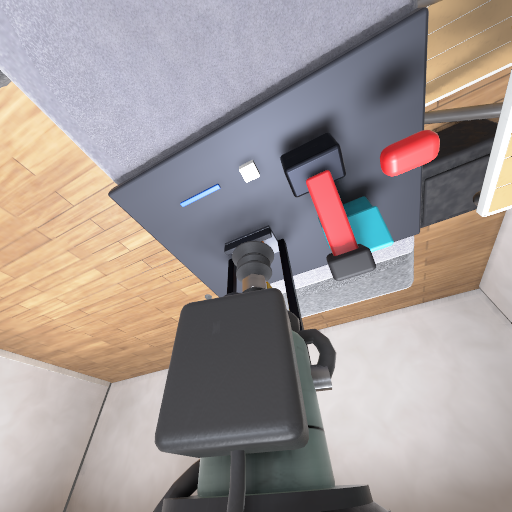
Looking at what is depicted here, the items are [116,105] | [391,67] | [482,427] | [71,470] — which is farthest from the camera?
[71,470]

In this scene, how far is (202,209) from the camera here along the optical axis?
2.426ft

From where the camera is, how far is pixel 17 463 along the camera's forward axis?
2961mm

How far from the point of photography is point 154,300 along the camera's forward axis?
254.3 cm

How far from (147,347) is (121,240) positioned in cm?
212.3

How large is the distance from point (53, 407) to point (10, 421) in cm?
48.8

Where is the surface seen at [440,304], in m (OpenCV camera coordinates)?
(2.222, 0.584, 2.757)

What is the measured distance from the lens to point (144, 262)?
211.3 cm

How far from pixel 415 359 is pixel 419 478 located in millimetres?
1018

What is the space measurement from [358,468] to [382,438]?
363 millimetres

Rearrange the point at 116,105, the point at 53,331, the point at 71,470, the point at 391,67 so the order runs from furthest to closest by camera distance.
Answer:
the point at 71,470
the point at 53,331
the point at 116,105
the point at 391,67

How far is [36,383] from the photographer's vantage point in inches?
133.52

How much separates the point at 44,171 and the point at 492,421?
4.029 metres

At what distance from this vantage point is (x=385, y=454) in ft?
7.163

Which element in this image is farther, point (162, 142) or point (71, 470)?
point (71, 470)

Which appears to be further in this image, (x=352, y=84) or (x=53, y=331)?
(x=53, y=331)

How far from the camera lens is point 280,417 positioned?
0.146ft

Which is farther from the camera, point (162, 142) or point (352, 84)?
point (162, 142)

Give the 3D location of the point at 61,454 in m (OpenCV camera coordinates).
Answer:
(-2.864, 2.922, 3.371)

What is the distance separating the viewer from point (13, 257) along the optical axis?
1.992 meters

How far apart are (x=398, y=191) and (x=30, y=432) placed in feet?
16.610

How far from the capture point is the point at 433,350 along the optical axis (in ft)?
8.243

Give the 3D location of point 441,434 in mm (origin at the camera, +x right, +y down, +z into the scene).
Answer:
(1705, 1641, 2104)
